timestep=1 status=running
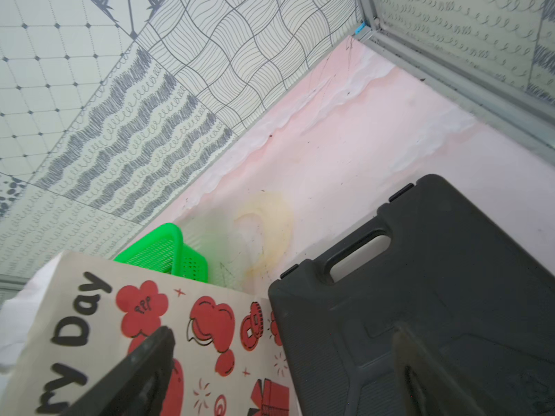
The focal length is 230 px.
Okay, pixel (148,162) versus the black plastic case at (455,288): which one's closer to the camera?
black plastic case at (455,288)
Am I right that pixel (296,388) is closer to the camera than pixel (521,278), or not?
No
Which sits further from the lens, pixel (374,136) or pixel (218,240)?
pixel (218,240)
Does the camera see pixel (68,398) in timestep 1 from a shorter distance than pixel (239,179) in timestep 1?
Yes
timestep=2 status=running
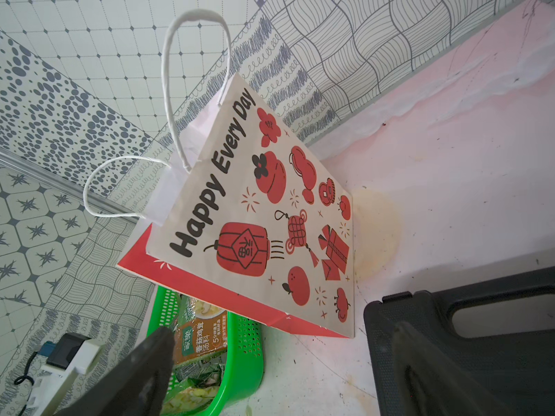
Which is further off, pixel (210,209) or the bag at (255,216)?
bag at (255,216)
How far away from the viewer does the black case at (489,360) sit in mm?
169
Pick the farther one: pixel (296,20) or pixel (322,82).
pixel (322,82)
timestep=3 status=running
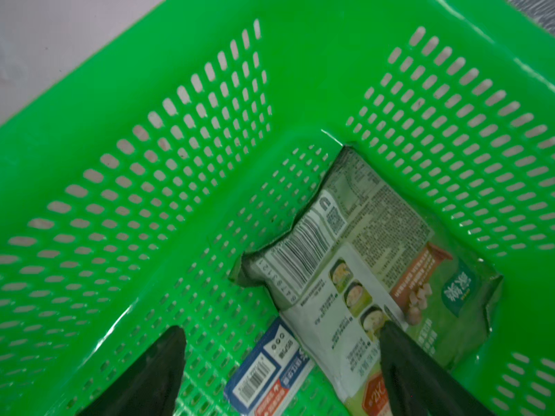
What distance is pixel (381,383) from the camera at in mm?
137
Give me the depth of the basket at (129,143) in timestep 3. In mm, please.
101
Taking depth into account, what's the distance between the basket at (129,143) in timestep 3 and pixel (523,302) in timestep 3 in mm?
240
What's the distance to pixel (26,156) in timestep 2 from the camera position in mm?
705
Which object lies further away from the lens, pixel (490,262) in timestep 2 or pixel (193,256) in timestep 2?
pixel (490,262) in timestep 2
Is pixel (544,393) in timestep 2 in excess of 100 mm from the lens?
Yes
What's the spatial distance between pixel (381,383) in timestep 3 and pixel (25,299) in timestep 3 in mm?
180
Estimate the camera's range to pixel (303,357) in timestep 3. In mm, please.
144
